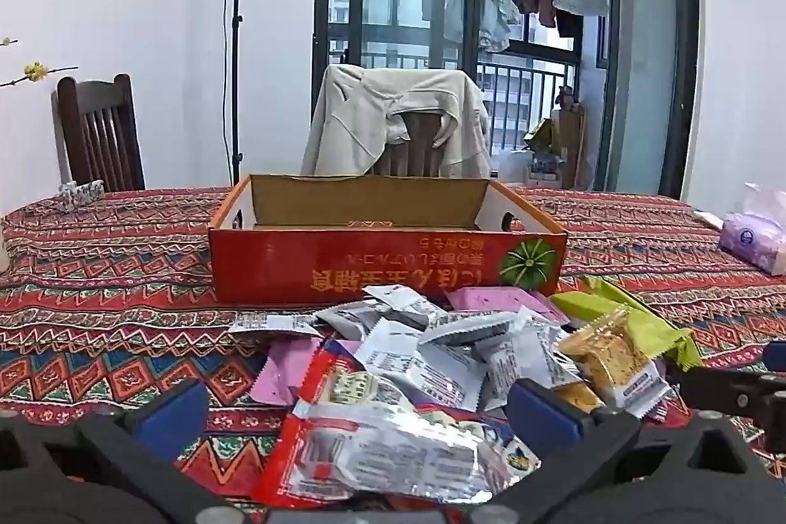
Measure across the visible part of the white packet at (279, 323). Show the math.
True span ≈ 5.6 cm
Opposite edges: (233, 322), (311, 325)
Span in the image = √((311 - 233)² + (325 - 322)²) = 78 px
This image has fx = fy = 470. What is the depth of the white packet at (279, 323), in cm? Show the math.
Depth = focal length · true span / span in the image = 470 · 5.6 / 78 = 33.7 cm
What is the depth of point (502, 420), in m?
0.275
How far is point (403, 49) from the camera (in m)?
2.116
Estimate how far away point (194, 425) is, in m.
0.124
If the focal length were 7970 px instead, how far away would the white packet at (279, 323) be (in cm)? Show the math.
Depth = focal length · true span / span in the image = 7970 · 5.6 / 78 = 572.2 cm
